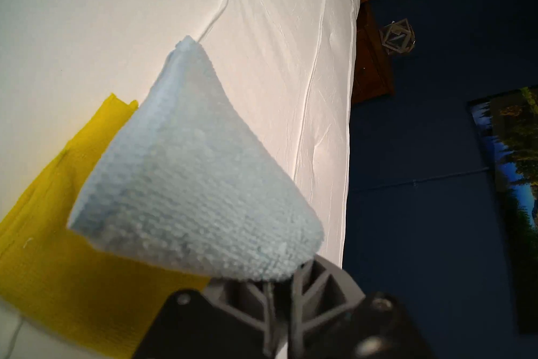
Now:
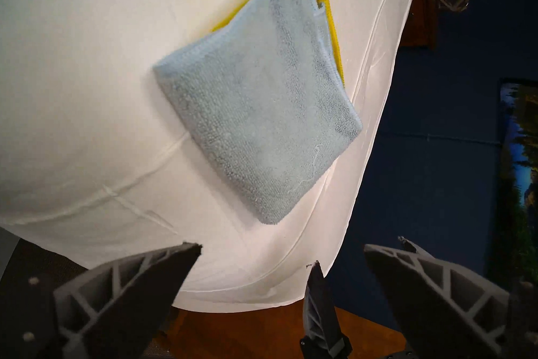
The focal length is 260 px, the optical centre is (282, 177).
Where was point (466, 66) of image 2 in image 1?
[430, 102]
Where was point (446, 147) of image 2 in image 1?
[435, 189]
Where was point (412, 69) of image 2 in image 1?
[379, 120]
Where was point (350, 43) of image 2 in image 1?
[270, 141]
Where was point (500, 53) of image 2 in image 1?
[460, 77]
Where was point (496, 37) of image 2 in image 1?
[452, 64]
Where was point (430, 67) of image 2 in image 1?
[395, 112]
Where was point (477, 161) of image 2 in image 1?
[472, 194]
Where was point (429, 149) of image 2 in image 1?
[419, 195]
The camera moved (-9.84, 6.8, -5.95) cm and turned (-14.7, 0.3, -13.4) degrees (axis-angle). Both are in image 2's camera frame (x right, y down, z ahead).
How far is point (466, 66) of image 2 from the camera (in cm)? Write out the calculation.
In image 1: (430, 102)
Lens distortion: too large to triangulate
Depth by eye ≈ 143.8 cm
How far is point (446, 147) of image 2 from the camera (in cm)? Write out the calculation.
In image 1: (435, 189)
Lens distortion: too large to triangulate
Depth by eye ≈ 126.0 cm
